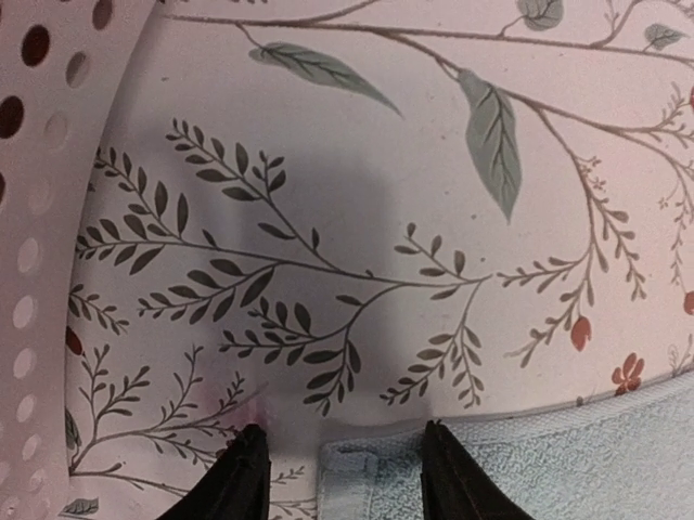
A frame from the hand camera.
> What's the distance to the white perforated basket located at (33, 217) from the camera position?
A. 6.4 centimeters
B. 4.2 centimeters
A.
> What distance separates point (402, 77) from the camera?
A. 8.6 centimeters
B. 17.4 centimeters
A.
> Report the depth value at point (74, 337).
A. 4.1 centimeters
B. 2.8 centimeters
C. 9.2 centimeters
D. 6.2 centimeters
C.
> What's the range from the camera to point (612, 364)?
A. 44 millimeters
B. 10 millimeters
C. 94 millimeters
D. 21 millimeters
C.
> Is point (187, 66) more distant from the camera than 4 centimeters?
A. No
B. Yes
B.
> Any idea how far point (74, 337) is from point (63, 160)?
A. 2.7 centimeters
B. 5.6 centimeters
B.
